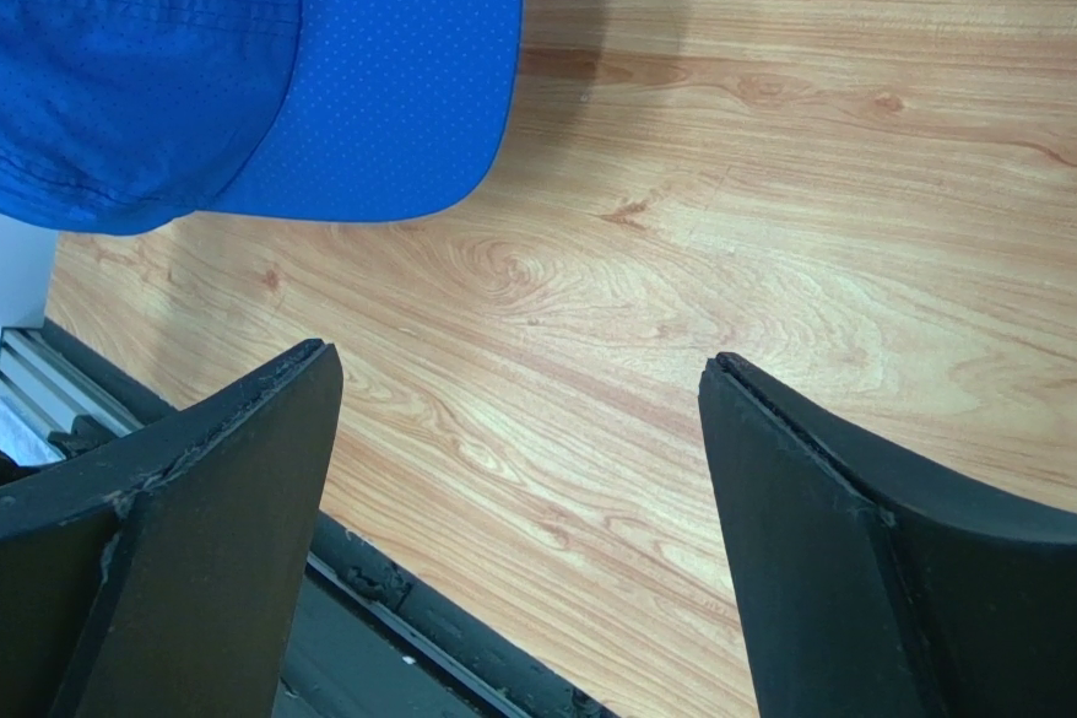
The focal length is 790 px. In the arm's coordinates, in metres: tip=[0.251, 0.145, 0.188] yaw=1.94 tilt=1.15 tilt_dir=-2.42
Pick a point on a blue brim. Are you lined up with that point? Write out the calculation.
Blue brim: at (375, 151)
Where the gripper would land if lowered vertically: (817, 376)
Gap right in the image: about -0.137 m
Gap up in the image: about 0.089 m
Image right, in the arm's axes = (cos(yaw), sin(yaw)) = (cos(1.94), sin(1.94)) = (-0.361, 0.933)
Image up, in the arm's axes = (-sin(yaw), cos(yaw)) = (-0.933, -0.361)
Move = gap right * image right + gap up * image up = -0.137 * (-0.361, 0.933) + 0.089 * (-0.933, -0.361) = (-0.034, -0.160) m
Target = tip + move = (0.251, 0.145) + (-0.034, -0.160) = (0.217, -0.015) m
Distance to move = sqrt((-0.034)^2 + (-0.160)^2) = 0.164 m
Lined up (within 0.02 m)? 0.164 >= 0.02, so no
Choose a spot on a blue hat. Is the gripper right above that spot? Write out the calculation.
Blue hat: at (152, 26)
Where the gripper would land if lowered vertically: (817, 376)
Gap right in the image: about -0.156 m
Gap up in the image: about 0.117 m
Image right, in the arm's axes = (cos(yaw), sin(yaw)) = (cos(1.94), sin(1.94)) = (-0.361, 0.933)
Image up, in the arm's axes = (-sin(yaw), cos(yaw)) = (-0.933, -0.361)
Move = gap right * image right + gap up * image up = -0.156 * (-0.361, 0.933) + 0.117 * (-0.933, -0.361) = (-0.053, -0.188) m
Target = tip + move = (0.251, 0.145) + (-0.053, -0.188) = (0.198, -0.043) m
Distance to move = sqrt((-0.053)^2 + (-0.188)^2) = 0.195 m
Lined up (within 0.02 m)? 0.195 >= 0.02, so no
